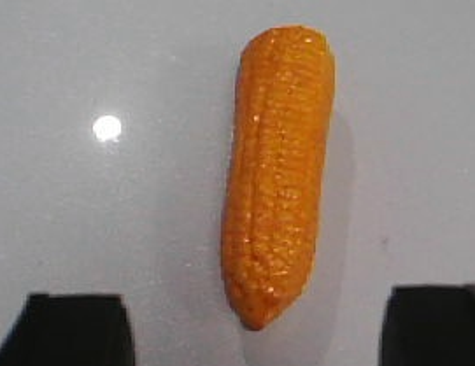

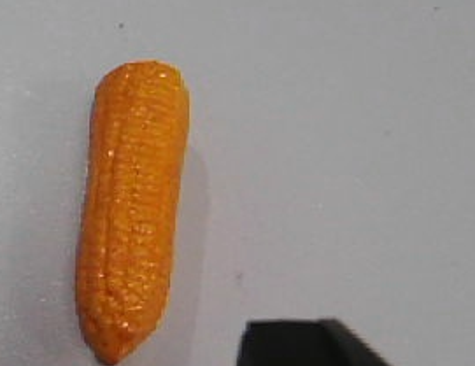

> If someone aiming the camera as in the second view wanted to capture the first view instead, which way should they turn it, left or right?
left
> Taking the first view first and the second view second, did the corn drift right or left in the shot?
left
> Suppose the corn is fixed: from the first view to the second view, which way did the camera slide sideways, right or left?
right
